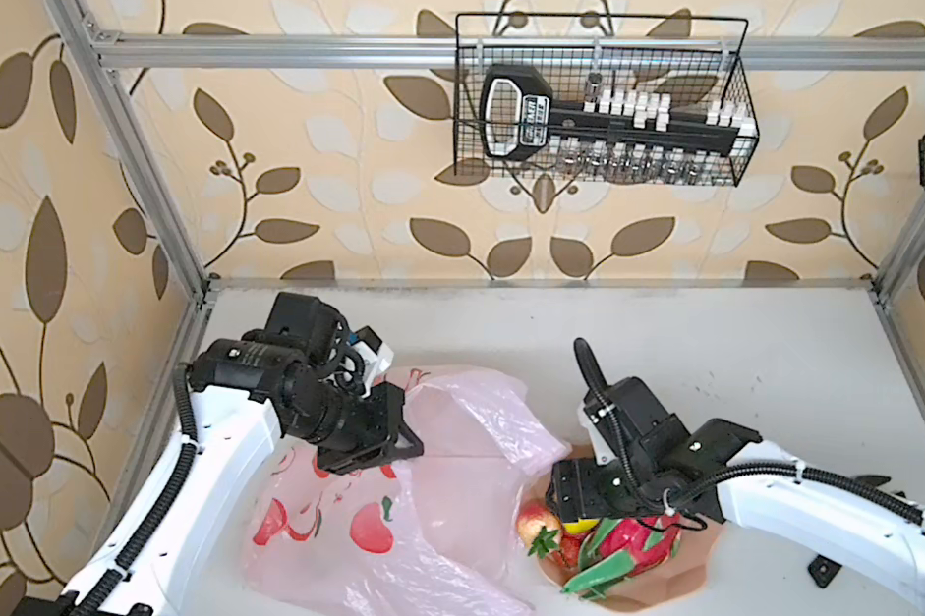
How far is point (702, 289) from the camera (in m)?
1.24
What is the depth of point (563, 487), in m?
0.78
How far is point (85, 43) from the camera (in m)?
0.91
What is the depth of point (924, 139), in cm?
86.2
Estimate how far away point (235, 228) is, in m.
1.19
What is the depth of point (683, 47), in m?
0.92
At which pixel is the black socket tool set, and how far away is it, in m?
(608, 130), 0.857 m
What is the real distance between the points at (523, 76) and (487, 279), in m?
0.48
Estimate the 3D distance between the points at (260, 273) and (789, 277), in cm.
91.4
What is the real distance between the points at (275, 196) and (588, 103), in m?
0.54
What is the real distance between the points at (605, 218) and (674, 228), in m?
0.12
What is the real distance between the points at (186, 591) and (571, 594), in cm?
47.7
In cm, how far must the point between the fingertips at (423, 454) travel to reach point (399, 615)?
16.8
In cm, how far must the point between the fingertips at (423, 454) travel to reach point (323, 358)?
17.6
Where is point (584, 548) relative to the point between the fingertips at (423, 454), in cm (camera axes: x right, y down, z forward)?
18.5, 12.4, 8.4
